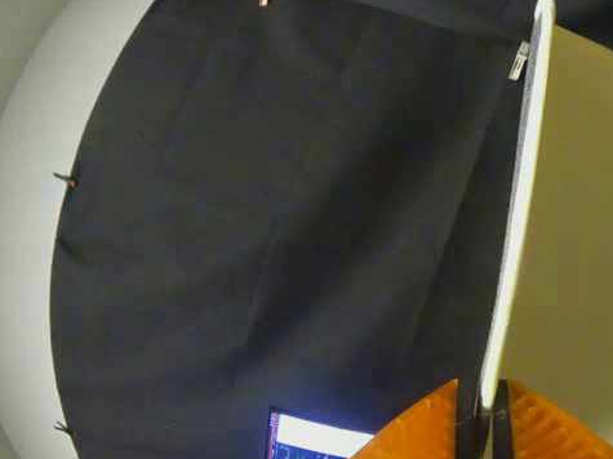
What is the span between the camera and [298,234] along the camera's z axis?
0.943m

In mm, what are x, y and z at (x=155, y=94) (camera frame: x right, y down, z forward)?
(-445, -387, 1057)

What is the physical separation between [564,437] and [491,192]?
2.807 ft

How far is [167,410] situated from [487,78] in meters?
1.284

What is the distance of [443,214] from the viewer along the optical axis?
0.877 meters

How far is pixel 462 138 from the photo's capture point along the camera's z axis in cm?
87.3

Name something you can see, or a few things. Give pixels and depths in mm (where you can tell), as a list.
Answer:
- lit screen (307, 450): 773 mm
- storage box lid (609, 245)

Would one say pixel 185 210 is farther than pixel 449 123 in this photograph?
Yes

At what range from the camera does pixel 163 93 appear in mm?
1051

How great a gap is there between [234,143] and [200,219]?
0.706 ft

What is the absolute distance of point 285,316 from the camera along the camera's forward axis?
3.115 ft

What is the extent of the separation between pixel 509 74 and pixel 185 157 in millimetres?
822

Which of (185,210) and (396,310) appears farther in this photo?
(185,210)

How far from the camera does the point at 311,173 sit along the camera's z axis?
0.943m

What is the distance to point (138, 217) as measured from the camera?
1047 millimetres

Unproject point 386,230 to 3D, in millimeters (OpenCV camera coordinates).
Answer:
(172, 2, 902)

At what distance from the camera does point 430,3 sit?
85.5cm
